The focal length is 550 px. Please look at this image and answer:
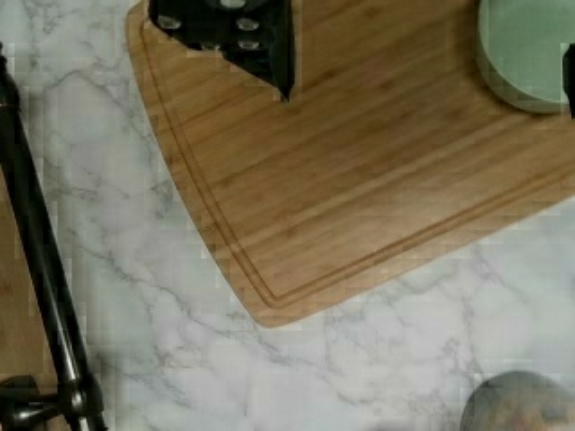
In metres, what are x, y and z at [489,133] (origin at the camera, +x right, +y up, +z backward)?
(0.158, 0.064, -0.426)

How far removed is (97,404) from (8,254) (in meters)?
0.145

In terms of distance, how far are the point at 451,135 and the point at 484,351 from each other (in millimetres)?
172

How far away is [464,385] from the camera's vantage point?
17.06 inches

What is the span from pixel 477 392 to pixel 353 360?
0.099 meters

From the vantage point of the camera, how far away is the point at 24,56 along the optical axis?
499 millimetres

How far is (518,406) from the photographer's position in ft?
1.233

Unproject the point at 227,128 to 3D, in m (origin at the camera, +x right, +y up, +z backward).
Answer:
(-0.049, 0.071, -0.455)

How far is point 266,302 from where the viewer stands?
17.46 inches

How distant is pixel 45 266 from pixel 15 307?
6.7cm

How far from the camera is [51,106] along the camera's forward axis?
0.495 m

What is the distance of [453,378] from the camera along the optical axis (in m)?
0.435

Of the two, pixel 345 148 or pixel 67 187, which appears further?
pixel 67 187

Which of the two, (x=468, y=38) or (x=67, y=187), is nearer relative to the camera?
(x=468, y=38)

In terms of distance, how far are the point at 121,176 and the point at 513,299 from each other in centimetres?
34.0

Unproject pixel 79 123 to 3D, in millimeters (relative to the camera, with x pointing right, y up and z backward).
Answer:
(-179, 80, -492)

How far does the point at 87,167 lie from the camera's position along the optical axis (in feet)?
1.609

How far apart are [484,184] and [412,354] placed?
0.147 meters

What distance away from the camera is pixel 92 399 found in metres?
0.386

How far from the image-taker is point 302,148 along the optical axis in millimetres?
446

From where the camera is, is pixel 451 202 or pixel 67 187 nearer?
pixel 451 202
